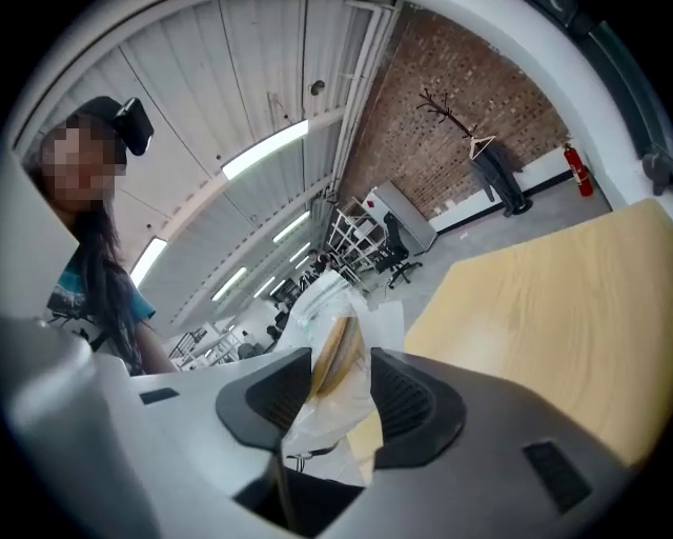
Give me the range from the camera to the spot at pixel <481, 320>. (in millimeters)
249 millimeters

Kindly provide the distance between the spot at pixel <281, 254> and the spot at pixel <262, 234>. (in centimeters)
123 centimeters

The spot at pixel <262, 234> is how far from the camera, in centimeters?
346 centimeters

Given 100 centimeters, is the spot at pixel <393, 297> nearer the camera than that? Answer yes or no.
no

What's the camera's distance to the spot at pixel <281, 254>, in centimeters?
465 centimeters

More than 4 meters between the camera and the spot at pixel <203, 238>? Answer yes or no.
no

